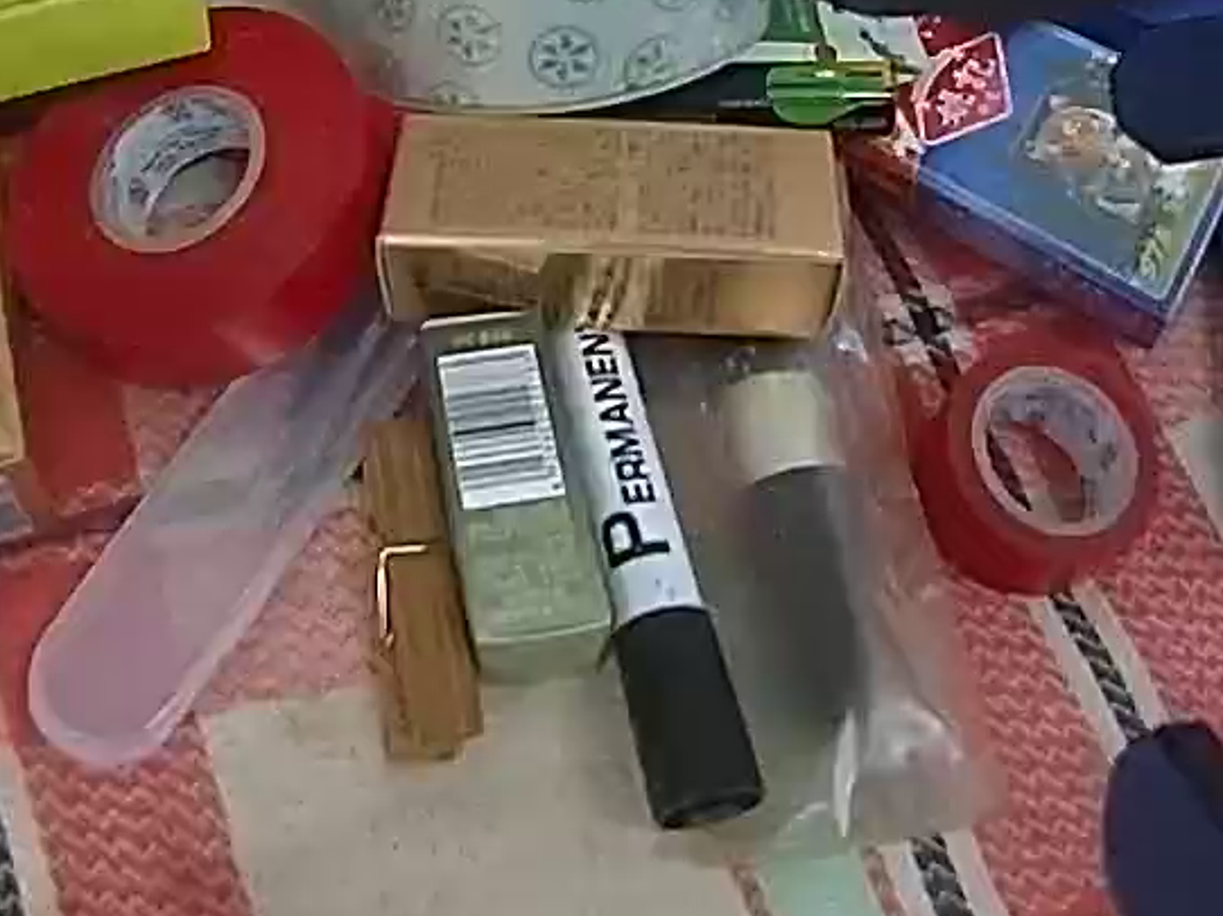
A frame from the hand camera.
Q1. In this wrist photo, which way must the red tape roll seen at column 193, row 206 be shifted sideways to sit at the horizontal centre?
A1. right

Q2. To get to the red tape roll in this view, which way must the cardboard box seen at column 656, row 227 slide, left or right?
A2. left

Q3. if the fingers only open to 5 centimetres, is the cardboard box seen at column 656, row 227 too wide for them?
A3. nope

